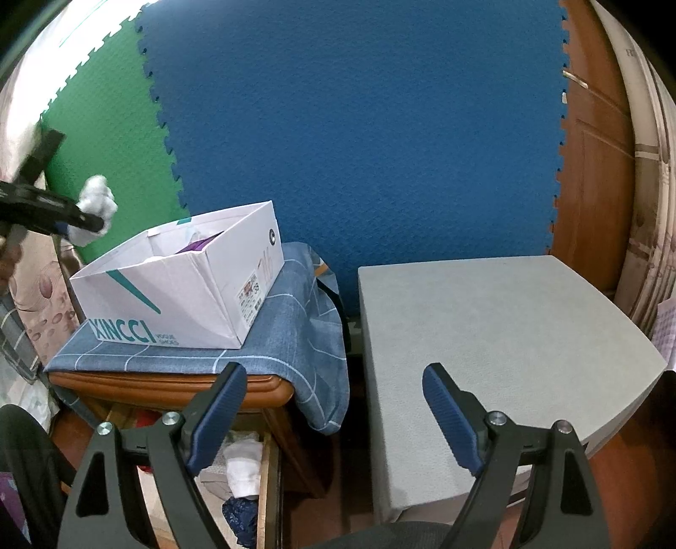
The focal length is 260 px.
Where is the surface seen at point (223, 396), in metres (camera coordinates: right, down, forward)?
(-0.041, 0.039, 0.085)

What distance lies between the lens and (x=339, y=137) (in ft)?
1.524

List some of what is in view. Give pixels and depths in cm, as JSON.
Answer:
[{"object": "grey table", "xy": [499, 321], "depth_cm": 29.5}]

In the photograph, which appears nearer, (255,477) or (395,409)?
(395,409)

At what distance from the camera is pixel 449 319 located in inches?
12.44

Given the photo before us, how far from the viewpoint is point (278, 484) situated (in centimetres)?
27.6

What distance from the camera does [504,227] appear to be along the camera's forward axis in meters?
0.538

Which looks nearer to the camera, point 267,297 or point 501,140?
point 267,297

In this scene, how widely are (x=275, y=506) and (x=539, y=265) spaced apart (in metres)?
0.635

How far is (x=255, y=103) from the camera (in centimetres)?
41.8

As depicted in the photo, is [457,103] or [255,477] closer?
[255,477]

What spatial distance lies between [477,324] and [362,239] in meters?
0.346

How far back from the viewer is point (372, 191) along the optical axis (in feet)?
1.718

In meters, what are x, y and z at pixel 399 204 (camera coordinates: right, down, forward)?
(0.144, -0.190, 0.535)

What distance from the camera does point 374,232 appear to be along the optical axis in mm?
571

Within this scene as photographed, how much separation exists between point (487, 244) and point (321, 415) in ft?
1.828

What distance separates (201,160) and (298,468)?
0.660 m

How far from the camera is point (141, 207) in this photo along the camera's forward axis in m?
0.543
